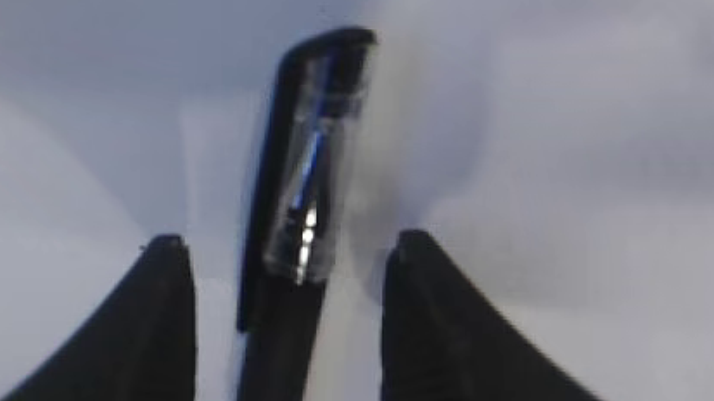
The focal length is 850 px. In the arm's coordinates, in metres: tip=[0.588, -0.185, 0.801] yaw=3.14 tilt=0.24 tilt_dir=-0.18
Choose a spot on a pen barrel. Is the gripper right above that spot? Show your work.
Pen barrel: at (286, 311)
Spot straight below the gripper: (282, 257)
Offset right in the picture ≈ 0.001 m
Offset up in the picture ≈ -0.008 m
Picture right, in the arm's axes = (cos(yaw), sin(yaw)) = (cos(3.14), sin(3.14)) = (-1.000, 0.002)
Picture up, in the arm's axes = (-sin(yaw), cos(yaw)) = (-0.002, -1.000)
Move = offset right × picture right + offset up × picture up = 0.001 × (-1.000, 0.002) + (-0.008) × (-0.002, -1.000) = (-0.001, 0.008) m
New position = tip + move = (0.588, -0.185) + (-0.001, 0.008) = (0.587, -0.177) m
Distance to move = √((-0.001)² + 0.008²) = 0.008 m
Lined up (within 0.02 m)? 0.008 < 0.02, so yes
